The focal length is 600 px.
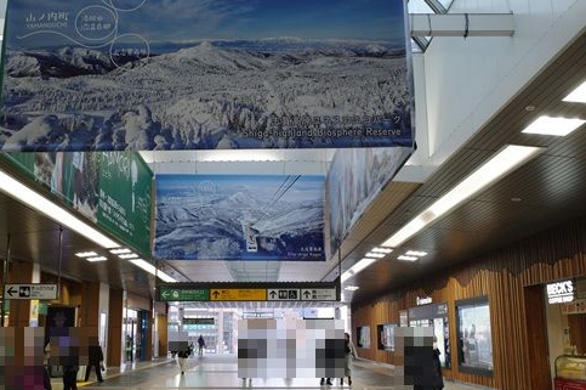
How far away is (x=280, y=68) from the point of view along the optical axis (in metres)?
4.91

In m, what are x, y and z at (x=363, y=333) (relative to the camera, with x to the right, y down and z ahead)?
(4.14, 8.16, 35.19)

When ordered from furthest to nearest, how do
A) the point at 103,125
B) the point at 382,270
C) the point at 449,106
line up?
the point at 382,270 > the point at 449,106 > the point at 103,125

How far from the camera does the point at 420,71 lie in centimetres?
1058

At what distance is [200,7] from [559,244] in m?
10.3

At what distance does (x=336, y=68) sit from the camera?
4.94 meters

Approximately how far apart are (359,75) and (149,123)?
1.75 m

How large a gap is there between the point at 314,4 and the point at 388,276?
61.3ft

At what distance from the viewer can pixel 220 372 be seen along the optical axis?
23199mm

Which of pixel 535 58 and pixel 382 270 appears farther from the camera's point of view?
pixel 382 270

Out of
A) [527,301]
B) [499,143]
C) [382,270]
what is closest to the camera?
[499,143]

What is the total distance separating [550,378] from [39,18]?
43.9 ft

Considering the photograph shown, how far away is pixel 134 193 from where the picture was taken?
12.9 metres

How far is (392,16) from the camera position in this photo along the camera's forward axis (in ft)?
16.2

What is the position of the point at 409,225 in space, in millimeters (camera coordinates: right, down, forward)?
(2541, 669, 13216)

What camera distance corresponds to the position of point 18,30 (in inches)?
190

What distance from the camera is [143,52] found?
485 cm

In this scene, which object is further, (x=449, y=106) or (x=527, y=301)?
(x=527, y=301)

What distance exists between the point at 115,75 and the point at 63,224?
334 inches

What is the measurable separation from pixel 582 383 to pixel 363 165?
23.4 ft

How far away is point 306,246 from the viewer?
46.4 feet

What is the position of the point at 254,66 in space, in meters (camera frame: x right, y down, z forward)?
(-0.32, -1.05, 4.89)

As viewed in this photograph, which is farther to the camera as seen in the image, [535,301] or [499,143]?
[535,301]
